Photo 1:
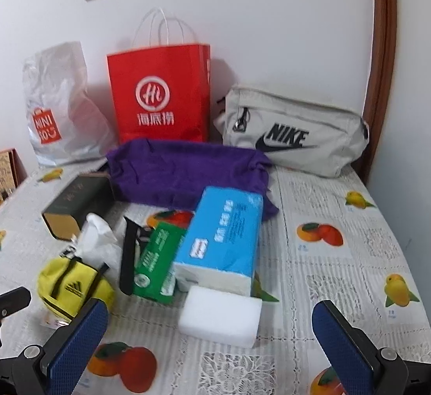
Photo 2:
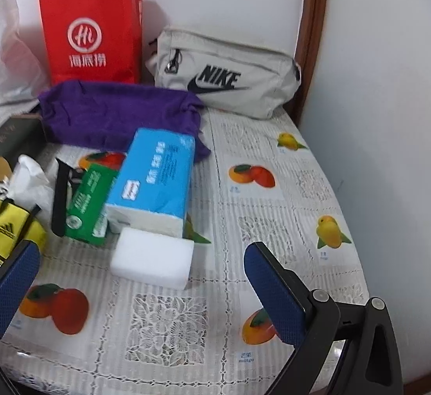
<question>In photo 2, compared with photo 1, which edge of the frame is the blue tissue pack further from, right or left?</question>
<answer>right</answer>
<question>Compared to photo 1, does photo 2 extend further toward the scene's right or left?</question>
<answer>right</answer>
